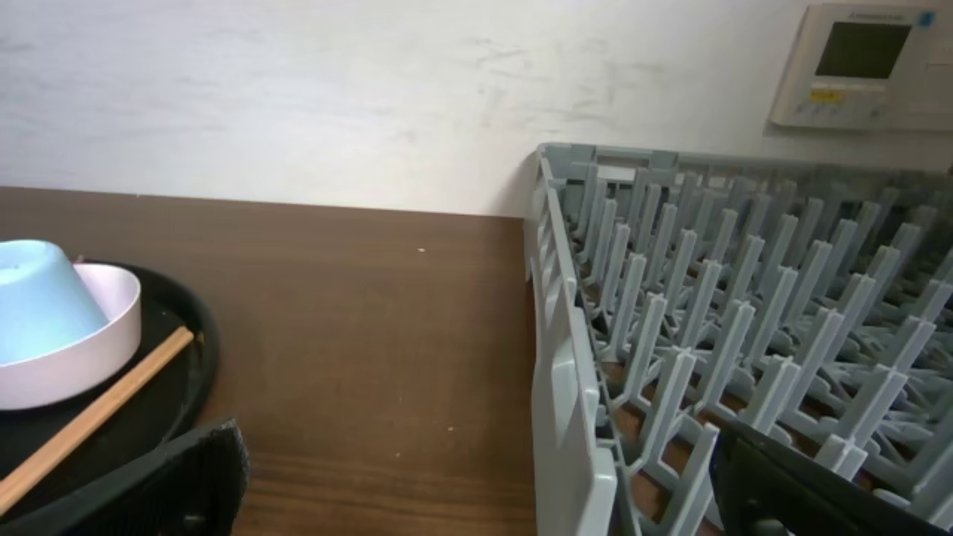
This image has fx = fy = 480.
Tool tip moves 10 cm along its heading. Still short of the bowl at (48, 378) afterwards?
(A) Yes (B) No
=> A
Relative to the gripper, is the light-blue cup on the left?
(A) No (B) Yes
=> B
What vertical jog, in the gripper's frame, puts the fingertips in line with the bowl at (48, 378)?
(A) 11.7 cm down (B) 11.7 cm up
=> A
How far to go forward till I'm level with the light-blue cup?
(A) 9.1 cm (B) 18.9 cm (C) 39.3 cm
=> B
